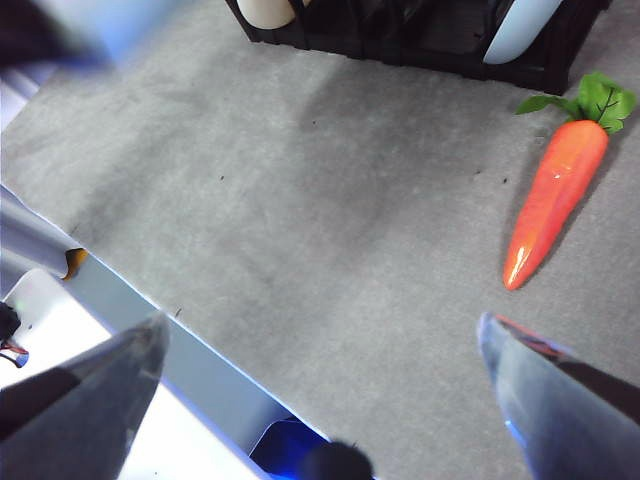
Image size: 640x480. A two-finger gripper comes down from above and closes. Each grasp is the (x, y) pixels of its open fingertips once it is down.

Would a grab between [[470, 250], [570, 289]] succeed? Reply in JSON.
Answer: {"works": false, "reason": "slips"}

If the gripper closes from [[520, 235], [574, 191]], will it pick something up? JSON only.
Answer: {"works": false, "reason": "too_narrow"}

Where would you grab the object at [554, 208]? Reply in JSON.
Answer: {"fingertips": [[512, 202], [585, 224]]}

